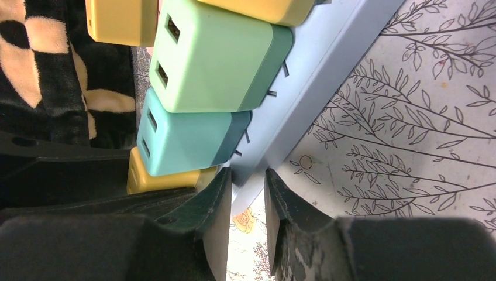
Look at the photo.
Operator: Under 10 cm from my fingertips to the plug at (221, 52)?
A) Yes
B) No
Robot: A
